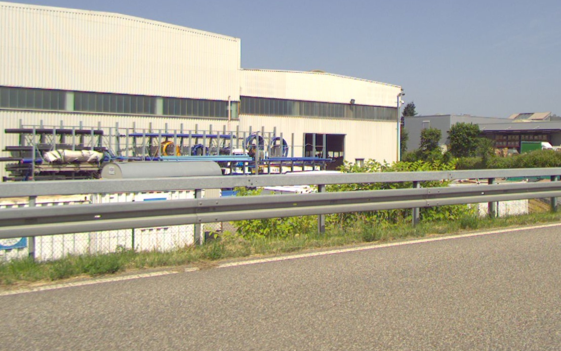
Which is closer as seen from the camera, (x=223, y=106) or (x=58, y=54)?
(x=58, y=54)

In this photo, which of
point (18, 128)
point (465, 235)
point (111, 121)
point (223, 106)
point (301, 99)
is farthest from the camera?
point (301, 99)

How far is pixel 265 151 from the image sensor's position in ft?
128

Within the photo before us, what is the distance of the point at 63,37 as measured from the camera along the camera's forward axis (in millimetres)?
34287

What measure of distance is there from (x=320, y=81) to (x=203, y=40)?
40.8ft

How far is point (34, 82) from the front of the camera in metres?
33.5

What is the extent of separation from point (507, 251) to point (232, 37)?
37766 mm

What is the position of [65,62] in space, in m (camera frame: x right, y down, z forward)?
(-14.98, -7.62, 34.51)

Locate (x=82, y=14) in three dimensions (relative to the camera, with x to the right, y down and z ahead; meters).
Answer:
(-14.08, -10.96, 34.86)

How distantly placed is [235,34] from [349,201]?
3645 cm

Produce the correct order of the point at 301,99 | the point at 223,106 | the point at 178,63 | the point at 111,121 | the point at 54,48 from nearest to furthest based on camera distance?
the point at 54,48
the point at 111,121
the point at 178,63
the point at 223,106
the point at 301,99

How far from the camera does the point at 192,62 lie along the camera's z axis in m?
39.7

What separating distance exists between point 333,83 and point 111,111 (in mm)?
21320

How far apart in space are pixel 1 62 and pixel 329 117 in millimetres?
27731

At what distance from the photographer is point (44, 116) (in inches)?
1342

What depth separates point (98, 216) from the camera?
19.0 ft

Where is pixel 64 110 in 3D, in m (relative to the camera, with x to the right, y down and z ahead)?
(-15.04, -4.33, 34.68)

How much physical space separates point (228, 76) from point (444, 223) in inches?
1387

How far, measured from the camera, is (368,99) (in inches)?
1995

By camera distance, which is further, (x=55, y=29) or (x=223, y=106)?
(x=223, y=106)

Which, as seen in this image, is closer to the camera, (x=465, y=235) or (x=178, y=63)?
(x=465, y=235)

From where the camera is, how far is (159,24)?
3800 cm

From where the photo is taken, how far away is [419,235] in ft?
23.9
